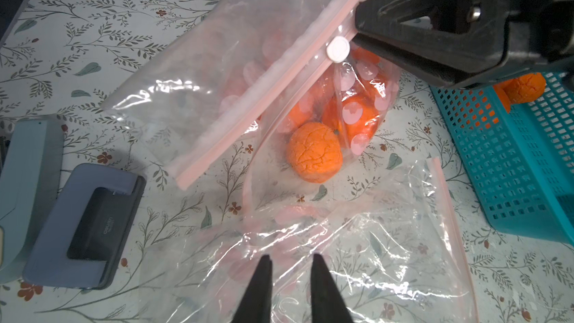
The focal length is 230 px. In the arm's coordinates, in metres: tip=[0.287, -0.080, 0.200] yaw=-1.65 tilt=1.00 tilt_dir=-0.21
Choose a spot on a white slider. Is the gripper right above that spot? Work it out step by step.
White slider: at (338, 49)
Going straight down, the gripper lands at: (258, 272)
Gap right in the image: about 0.028 m
Gap up in the image: about 0.109 m
Image right, in the arm's axes = (cos(yaw), sin(yaw)) = (cos(-1.65), sin(-1.65)) = (-0.079, -0.997)
Image up, in the arm's axes = (-sin(yaw), cos(yaw)) = (0.997, -0.079)
Move = gap right * image right + gap up * image up = 0.028 * (-0.079, -0.997) + 0.109 * (0.997, -0.079) = (0.106, -0.037) m
New position = tip + move = (0.287, -0.080) + (0.106, -0.037) = (0.393, -0.117) m
Distance to move = sqrt(0.106^2 + (-0.037)^2) = 0.112 m
Lined up (within 0.02 m)? 0.112 >= 0.02, so no
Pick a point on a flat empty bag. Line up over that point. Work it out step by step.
Flat empty bag: at (369, 250)
Going straight down, the gripper lands at: (258, 272)
Gap right in the image: about 0.136 m
Gap up in the image: about 0.021 m
Image right, in the arm's axes = (cos(yaw), sin(yaw)) = (cos(-1.65), sin(-1.65)) = (-0.079, -0.997)
Image up, in the arm's axes = (-sin(yaw), cos(yaw)) = (0.997, -0.079)
Move = gap right * image right + gap up * image up = 0.136 * (-0.079, -0.997) + 0.021 * (0.997, -0.079) = (0.010, -0.137) m
New position = tip + move = (0.287, -0.080) + (0.010, -0.137) = (0.297, -0.217) m
Distance to move = sqrt(0.010^2 + (-0.137)^2) = 0.137 m
Lined up already (within 0.02 m)? 0.137 >= 0.02, so no
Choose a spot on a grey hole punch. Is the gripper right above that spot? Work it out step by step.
Grey hole punch: at (86, 226)
Going straight down, the gripper lands at: (258, 272)
Gap right in the image: about -0.172 m
Gap up in the image: about 0.036 m
Image right, in the arm's axes = (cos(yaw), sin(yaw)) = (cos(-1.65), sin(-1.65)) = (-0.079, -0.997)
Image up, in the arm's axes = (-sin(yaw), cos(yaw)) = (0.997, -0.079)
Move = gap right * image right + gap up * image up = -0.172 * (-0.079, -0.997) + 0.036 * (0.997, -0.079) = (0.049, 0.169) m
New position = tip + move = (0.287, -0.080) + (0.049, 0.169) = (0.336, 0.089) m
Distance to move = sqrt(0.049^2 + 0.169^2) = 0.176 m
Lined up (within 0.02 m)? 0.176 >= 0.02, so no
